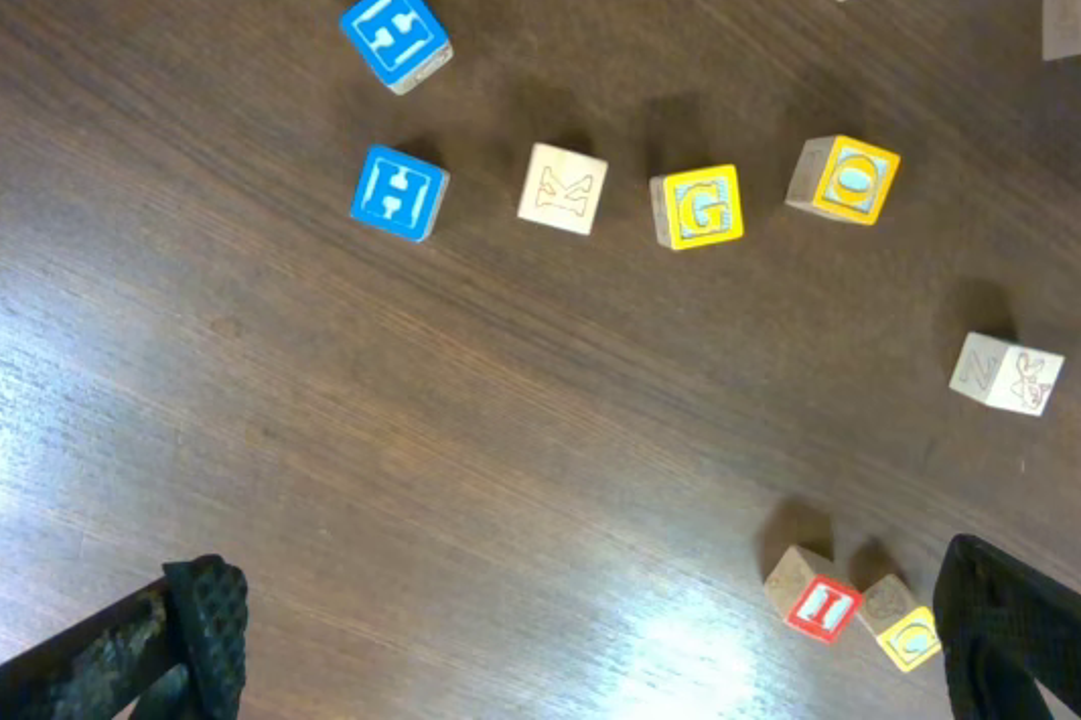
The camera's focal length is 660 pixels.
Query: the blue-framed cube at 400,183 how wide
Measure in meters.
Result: 0.031 meters
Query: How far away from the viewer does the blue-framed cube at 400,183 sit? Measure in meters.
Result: 0.260 meters
